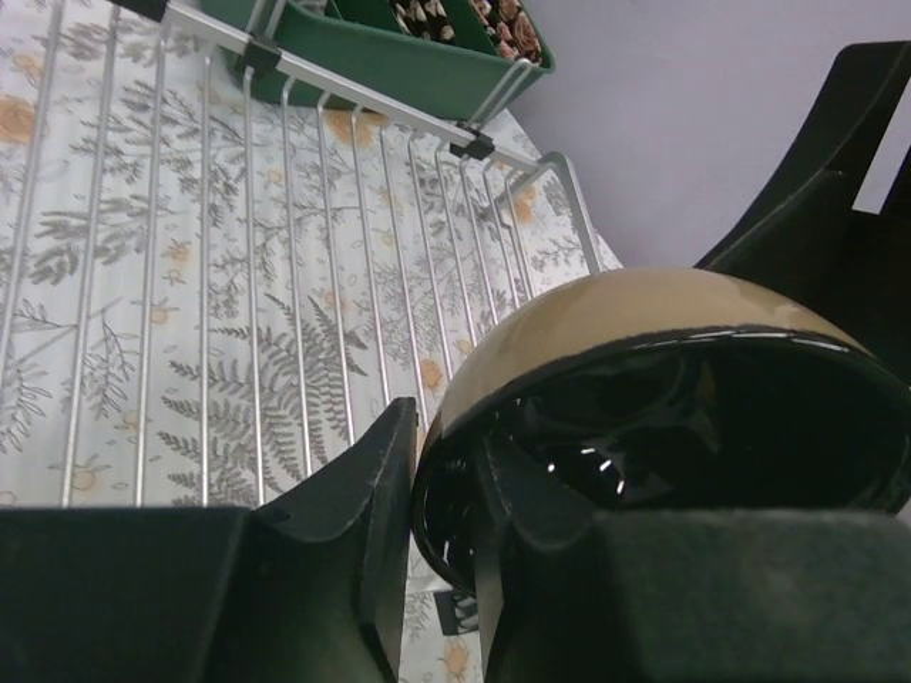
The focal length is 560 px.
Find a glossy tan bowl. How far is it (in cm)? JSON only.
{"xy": [763, 362], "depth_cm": 15.8}
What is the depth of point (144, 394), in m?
0.264
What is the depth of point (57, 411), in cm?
24.2
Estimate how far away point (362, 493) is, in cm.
8.5
